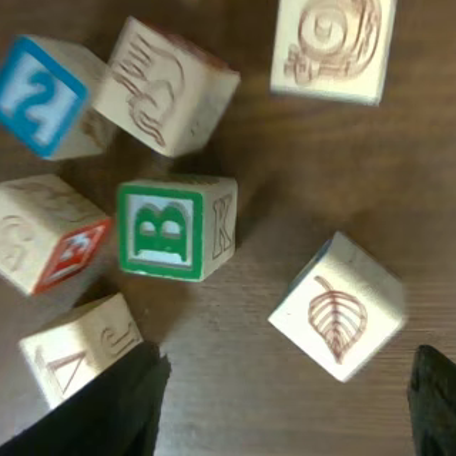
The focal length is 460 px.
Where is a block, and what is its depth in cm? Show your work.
Location: (339, 315)
Opposite edges: (305, 353), (380, 266)
Size in the image = sqrt((380 - 305)^2 + (353 - 266)^2) = 115 px
True size ≈ 3.7 cm
Depth = focal length * true size / size in the image = 460 * 3.7 / 115 = 14.8 cm
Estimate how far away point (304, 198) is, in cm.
16.7
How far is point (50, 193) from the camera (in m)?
0.17
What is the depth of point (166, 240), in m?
0.15
